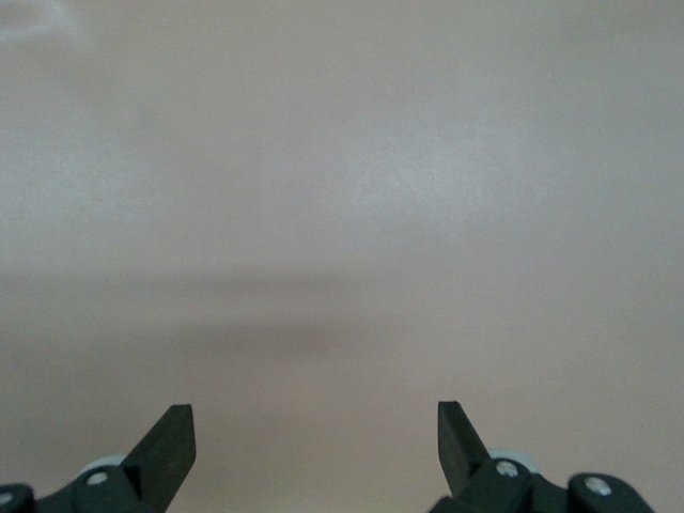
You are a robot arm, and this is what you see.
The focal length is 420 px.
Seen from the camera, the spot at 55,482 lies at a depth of 702 millimeters.
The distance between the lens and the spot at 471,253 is 630 millimeters.
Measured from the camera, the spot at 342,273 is 643 millimeters away.
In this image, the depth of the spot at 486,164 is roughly 615 millimeters.
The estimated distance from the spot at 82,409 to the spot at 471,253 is 687 millimeters.
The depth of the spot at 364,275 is 642 millimeters.
